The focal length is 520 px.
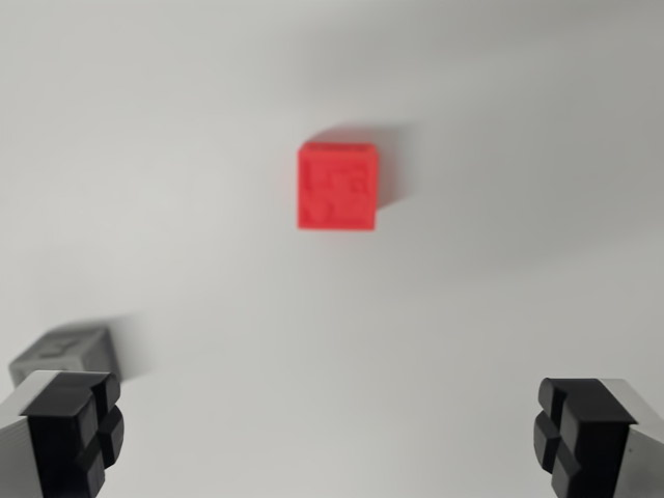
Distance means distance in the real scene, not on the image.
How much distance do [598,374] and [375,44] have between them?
0.327 meters

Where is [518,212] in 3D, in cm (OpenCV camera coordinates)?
(13.9, -3.0, 41.1)

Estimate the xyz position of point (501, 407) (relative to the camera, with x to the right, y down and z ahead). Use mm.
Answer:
(140, 136, 459)

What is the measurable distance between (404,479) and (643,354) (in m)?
0.234

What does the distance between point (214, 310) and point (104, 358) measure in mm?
94

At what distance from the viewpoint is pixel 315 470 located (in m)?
0.477

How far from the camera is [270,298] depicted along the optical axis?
1.412 ft

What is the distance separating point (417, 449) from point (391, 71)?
0.322 m

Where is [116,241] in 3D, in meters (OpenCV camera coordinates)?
(-0.176, -0.007, 0.417)

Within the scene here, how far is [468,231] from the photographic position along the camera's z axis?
41.5 centimetres

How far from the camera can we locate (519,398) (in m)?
0.457

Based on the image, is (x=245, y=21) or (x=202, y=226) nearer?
(x=245, y=21)

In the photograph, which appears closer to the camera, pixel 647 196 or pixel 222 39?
pixel 222 39

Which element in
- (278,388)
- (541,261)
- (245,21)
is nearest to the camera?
(245,21)

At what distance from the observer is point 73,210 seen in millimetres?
410

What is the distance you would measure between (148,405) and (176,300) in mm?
102

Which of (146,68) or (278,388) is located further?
(278,388)

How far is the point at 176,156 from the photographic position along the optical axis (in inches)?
15.69

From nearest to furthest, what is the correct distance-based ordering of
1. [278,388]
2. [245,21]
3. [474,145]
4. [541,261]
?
[245,21] < [474,145] < [541,261] < [278,388]

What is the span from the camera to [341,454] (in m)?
0.473

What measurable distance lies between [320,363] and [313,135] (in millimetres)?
190

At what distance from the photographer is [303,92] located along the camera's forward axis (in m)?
0.386

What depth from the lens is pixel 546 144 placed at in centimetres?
39.7
